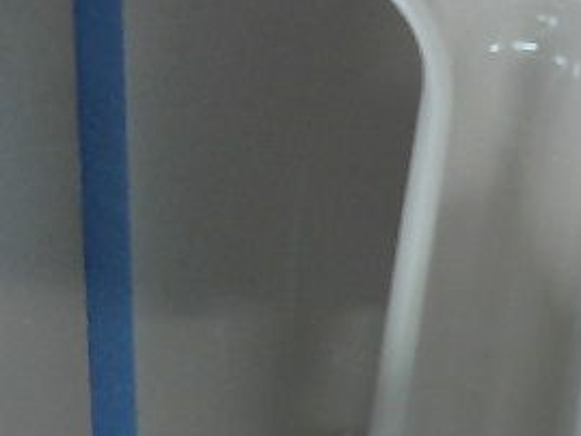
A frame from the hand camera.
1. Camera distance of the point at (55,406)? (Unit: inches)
Approximately 9.0 in.
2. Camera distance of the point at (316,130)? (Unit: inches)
Approximately 8.2 in.
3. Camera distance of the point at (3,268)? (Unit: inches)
Approximately 8.8 in.
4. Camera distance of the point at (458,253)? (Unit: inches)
Approximately 6.5 in.
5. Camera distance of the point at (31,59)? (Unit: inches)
Approximately 8.4 in.
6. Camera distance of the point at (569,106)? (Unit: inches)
Approximately 6.3 in.
